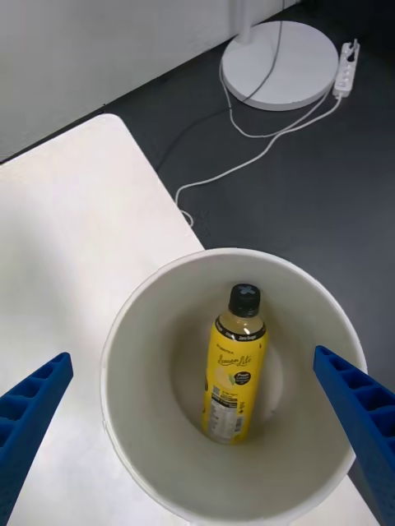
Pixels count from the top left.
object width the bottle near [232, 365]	5.9 centimetres.
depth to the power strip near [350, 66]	155.7 centimetres.
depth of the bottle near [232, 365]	33.6 centimetres.
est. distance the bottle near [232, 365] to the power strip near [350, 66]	178.2 centimetres.
